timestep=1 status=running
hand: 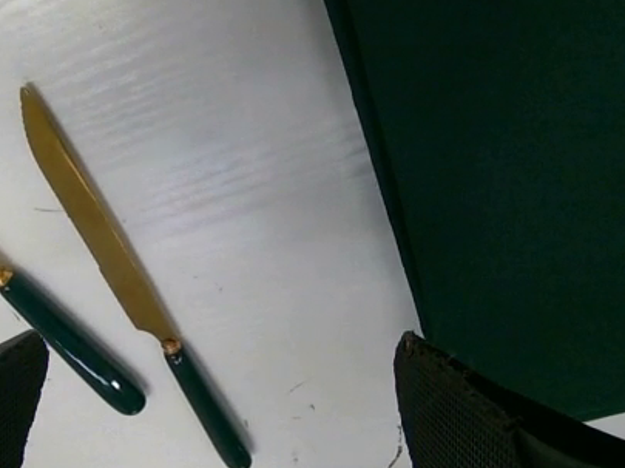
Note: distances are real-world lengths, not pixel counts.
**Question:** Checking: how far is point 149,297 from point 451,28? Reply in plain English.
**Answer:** About 5.5 inches, straight-line.

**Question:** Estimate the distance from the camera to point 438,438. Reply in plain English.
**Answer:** About 4.5 inches from the camera.

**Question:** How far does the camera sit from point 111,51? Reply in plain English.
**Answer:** I'd say 7.1 inches.

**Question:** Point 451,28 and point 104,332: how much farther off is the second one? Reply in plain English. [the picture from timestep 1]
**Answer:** My estimate is 2.4 inches.

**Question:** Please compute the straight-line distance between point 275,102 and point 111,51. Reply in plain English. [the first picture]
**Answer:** About 2.1 inches, straight-line.

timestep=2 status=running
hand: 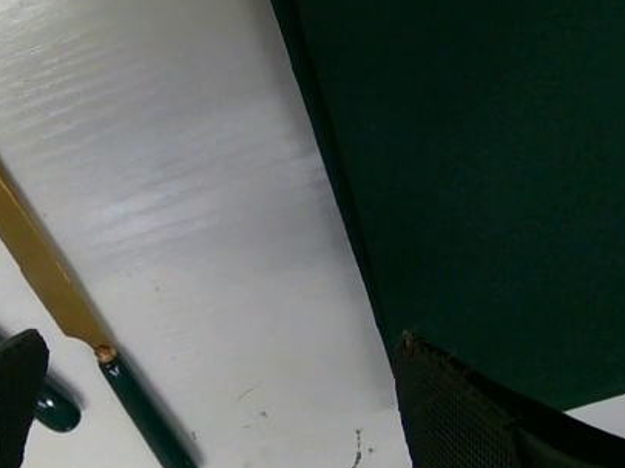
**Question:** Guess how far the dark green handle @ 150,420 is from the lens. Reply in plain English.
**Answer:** Maybe 9.1 inches.

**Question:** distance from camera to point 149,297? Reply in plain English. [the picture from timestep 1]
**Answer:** Looks like 9.1 inches.

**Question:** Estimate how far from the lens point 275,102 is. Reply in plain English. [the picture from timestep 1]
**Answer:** Close to 7.7 inches.

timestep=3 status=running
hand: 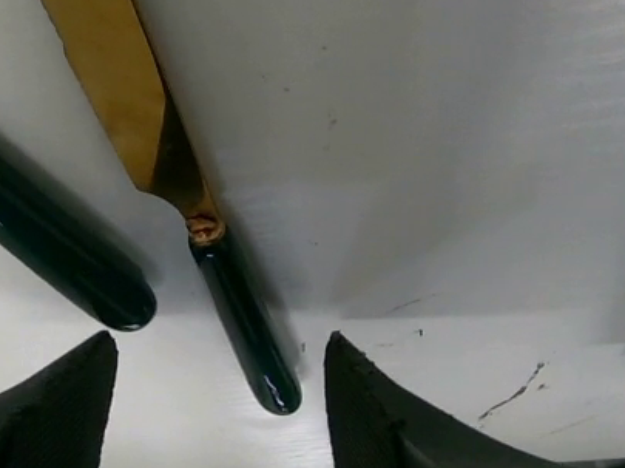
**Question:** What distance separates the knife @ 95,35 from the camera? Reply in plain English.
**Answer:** The depth is 3.6 inches.

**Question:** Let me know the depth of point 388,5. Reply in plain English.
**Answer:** 3.7 inches from the camera.

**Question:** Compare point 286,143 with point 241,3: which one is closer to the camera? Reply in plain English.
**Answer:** Point 241,3 is closer to the camera.

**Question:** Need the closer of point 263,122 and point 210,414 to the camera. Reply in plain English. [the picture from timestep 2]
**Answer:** point 263,122

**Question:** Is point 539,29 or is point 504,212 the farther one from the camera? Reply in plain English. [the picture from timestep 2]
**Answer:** Point 504,212 sits farther back.

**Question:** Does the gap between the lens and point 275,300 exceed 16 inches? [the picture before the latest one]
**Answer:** no

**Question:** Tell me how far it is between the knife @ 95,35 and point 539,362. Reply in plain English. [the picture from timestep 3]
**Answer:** Roughly 5.9 inches in a straight line.

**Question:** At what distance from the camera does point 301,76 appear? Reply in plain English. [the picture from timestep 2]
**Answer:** Looks like 6.8 inches.

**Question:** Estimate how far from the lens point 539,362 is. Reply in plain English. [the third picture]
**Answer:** About 7.2 inches.

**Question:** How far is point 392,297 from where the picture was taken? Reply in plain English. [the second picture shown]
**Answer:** About 8.4 inches.

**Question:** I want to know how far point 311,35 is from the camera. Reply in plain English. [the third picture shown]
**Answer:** 3.8 inches.

